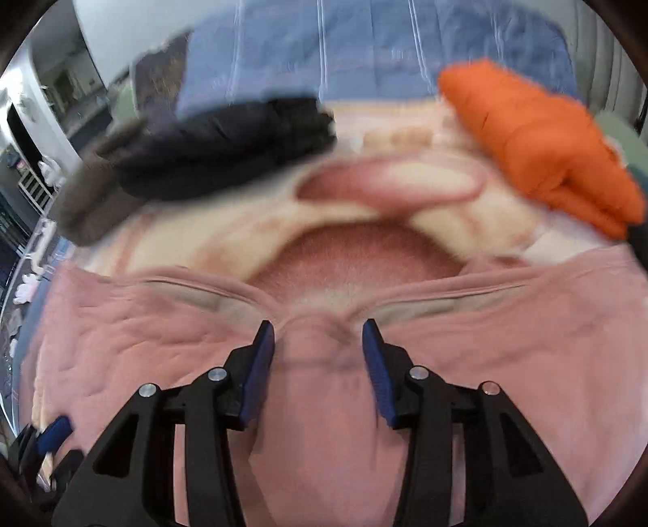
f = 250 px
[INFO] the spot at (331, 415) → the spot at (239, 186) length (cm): 23.5
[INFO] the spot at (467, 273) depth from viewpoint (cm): 14.8
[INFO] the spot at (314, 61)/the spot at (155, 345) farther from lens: spot at (314, 61)
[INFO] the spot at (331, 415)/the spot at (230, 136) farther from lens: spot at (230, 136)
